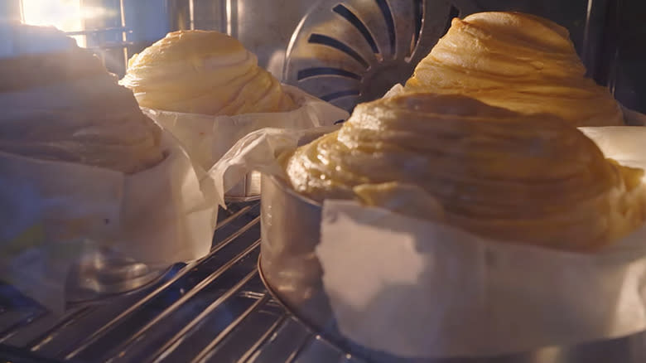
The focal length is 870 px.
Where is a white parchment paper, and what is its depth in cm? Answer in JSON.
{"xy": [236, 128], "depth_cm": 55.9}
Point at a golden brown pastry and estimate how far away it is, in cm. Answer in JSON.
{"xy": [516, 69], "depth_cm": 51.3}
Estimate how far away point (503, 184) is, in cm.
37.8
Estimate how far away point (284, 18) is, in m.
0.624
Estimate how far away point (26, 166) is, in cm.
40.2
